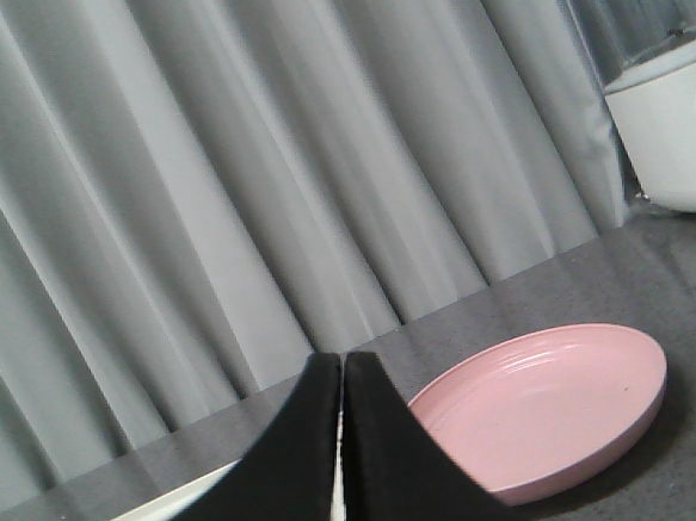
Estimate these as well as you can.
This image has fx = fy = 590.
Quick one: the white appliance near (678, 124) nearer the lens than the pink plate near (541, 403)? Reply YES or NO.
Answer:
NO
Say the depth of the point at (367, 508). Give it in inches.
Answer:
2.7in
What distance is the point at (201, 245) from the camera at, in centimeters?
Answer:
82.0cm
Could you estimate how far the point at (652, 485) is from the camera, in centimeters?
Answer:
31.8cm
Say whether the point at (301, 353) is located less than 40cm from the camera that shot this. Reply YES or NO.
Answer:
NO
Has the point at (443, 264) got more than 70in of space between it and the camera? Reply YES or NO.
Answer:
NO
